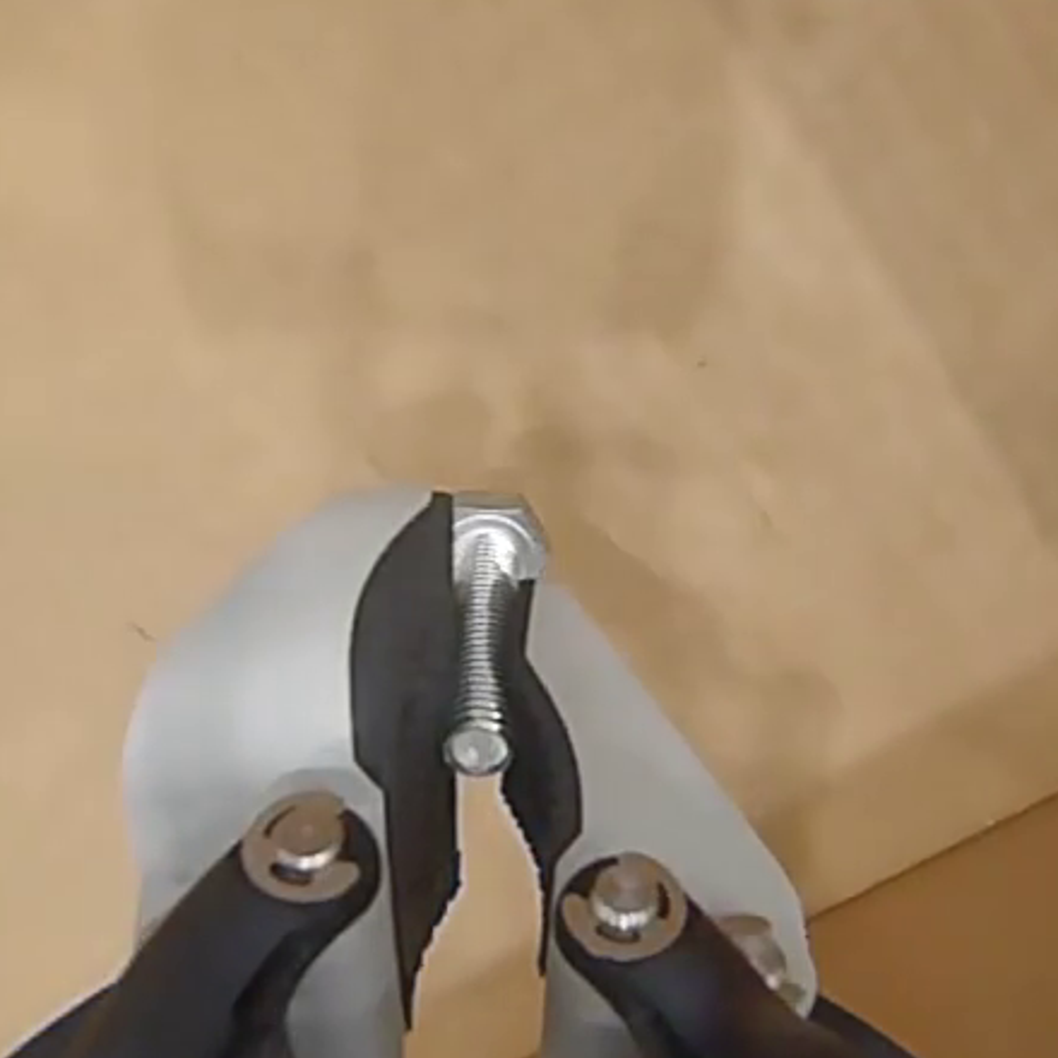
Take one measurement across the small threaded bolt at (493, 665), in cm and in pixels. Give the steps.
True size ≈ 3.2 cm
Edges: (488, 775), (501, 502)
Apparent size = √((501 − 488)² + (775 − 502)²) = 273 px
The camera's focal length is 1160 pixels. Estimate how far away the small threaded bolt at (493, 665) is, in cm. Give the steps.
Distance = focal length × true size ÷ apparent size = 1160 × 3.2 ÷ 273 = 13.6 cm
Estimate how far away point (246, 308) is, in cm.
14.7
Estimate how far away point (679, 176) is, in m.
0.134
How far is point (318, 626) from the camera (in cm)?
11.3
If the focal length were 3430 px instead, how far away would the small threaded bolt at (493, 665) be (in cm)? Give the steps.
Distance = focal length × true size ÷ apparent size = 3430 × 3.2 ÷ 273 = 40.2 cm
